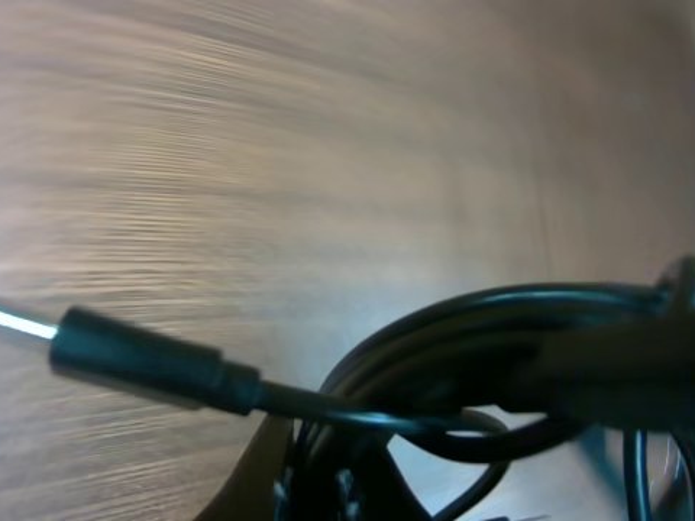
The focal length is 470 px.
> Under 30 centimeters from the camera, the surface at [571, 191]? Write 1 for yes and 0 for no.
0
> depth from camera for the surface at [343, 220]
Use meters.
0.301 meters
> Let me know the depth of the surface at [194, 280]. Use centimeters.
24.0 centimeters
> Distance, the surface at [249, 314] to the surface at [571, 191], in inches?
13.6 inches
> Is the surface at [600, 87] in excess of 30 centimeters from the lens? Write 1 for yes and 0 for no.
1
